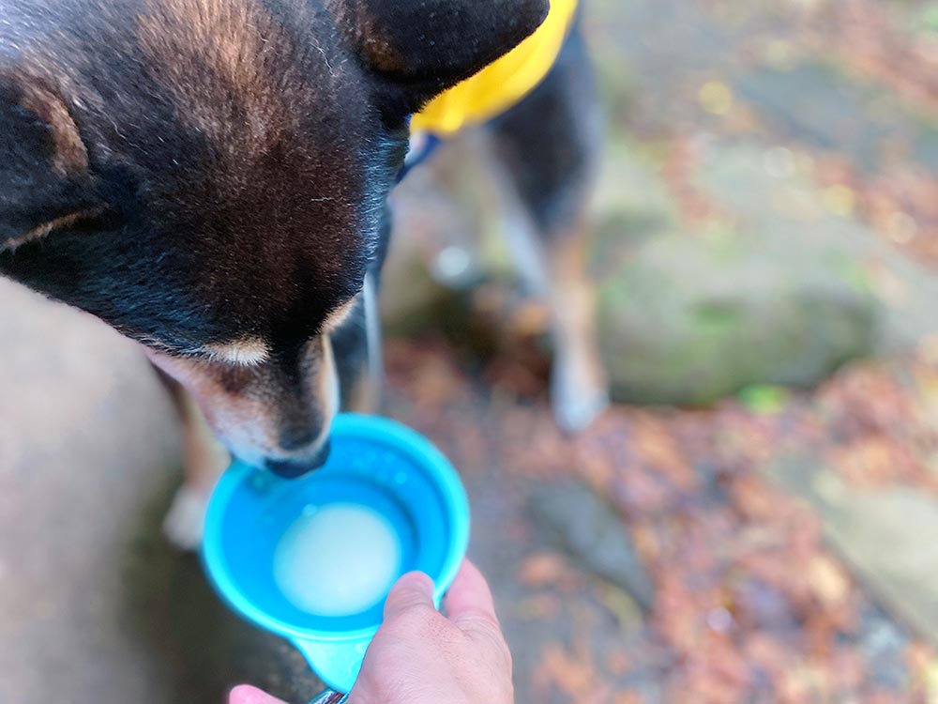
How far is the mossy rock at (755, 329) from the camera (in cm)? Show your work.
Opposite edges: (599, 318), (878, 318)
Actual size ≈ 25.2 cm
Size in pixels = 878 - 599 = 279 px
Focal length ≈ 990 px
Depth = focal length × actual size / size in pixels = 990 × 25.2 / 279 = 89.4 cm
